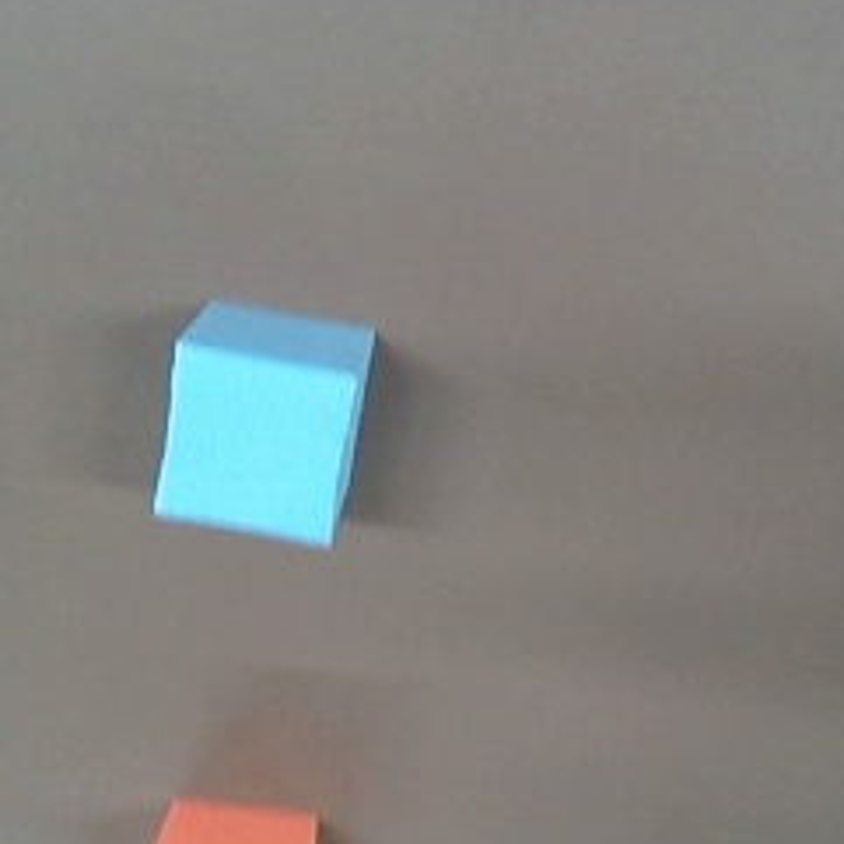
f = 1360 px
Would the sky-blue block at pixel (271, 383) turn out too wide for fingers spreading to 10 cm?

nope

Camera stays still; the sky-blue block at pixel (271, 383) moves. Right or left to be horizontally centred?

right

